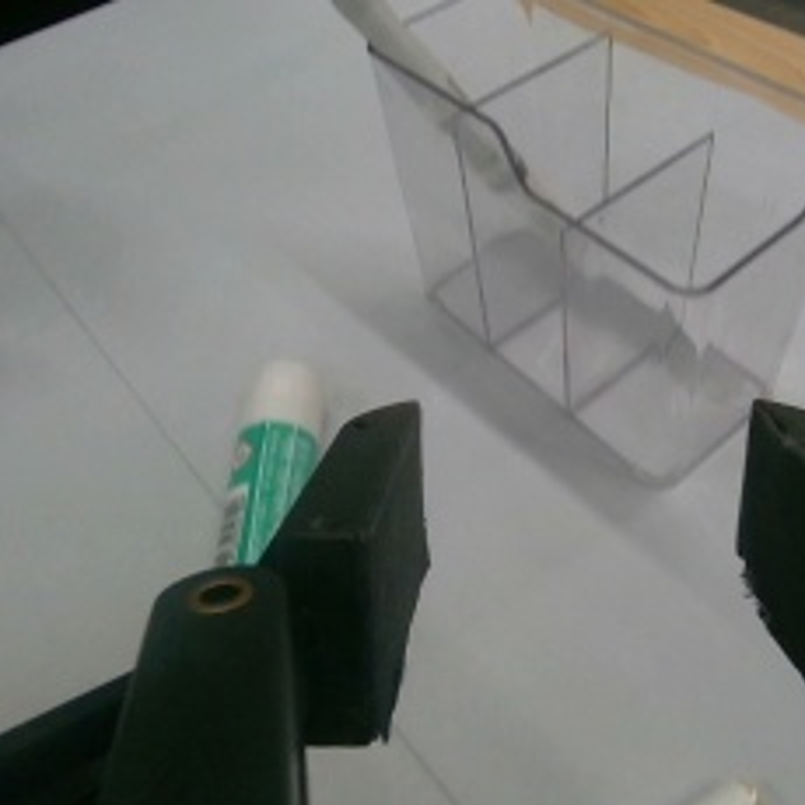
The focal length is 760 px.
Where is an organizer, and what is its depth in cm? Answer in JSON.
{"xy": [670, 145], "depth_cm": 22.6}
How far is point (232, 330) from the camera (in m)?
0.294
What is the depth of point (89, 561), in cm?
23.9
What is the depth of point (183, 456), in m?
0.261
